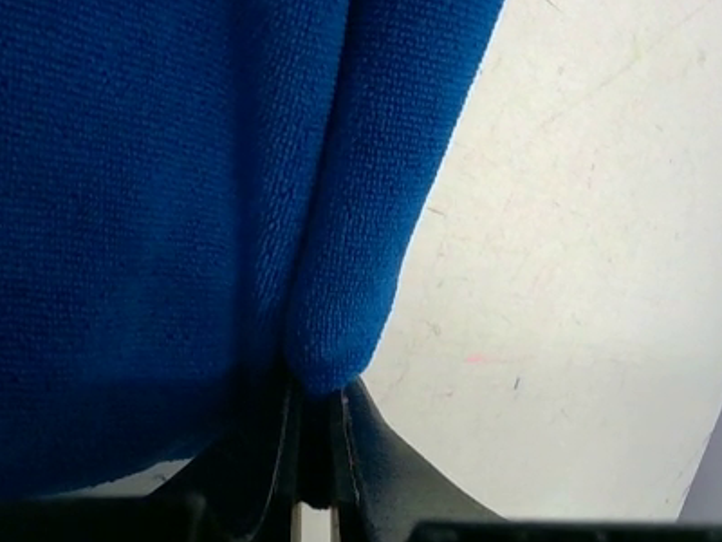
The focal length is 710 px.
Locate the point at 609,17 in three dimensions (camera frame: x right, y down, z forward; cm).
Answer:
(7.5, -7.6, 22.0)

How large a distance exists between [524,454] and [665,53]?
0.505ft

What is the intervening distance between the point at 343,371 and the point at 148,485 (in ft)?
0.15

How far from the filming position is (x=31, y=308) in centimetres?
10.7

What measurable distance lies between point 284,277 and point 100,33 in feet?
0.17

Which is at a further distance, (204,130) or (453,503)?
(204,130)

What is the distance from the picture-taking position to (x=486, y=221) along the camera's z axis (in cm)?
20.4

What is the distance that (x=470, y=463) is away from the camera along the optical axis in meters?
0.24

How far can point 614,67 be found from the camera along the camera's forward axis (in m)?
0.23

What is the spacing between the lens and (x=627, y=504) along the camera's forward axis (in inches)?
15.63

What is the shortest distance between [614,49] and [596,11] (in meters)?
0.02

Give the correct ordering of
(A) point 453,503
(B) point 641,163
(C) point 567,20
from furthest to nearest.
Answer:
(B) point 641,163 > (C) point 567,20 > (A) point 453,503

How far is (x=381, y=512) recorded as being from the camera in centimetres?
7.5

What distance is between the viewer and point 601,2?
0.21m

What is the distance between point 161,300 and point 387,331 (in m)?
0.07

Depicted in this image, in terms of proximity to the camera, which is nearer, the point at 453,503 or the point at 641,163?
the point at 453,503

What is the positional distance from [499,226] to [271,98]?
0.350 feet

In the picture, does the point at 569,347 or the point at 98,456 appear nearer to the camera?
the point at 98,456

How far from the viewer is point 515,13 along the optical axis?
185 mm

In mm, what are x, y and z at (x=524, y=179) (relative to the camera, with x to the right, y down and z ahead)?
(48, -27, 213)

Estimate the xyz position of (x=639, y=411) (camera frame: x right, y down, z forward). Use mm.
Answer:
(139, 70, 359)

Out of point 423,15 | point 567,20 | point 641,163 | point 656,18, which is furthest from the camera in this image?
point 641,163

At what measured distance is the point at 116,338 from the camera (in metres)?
0.12
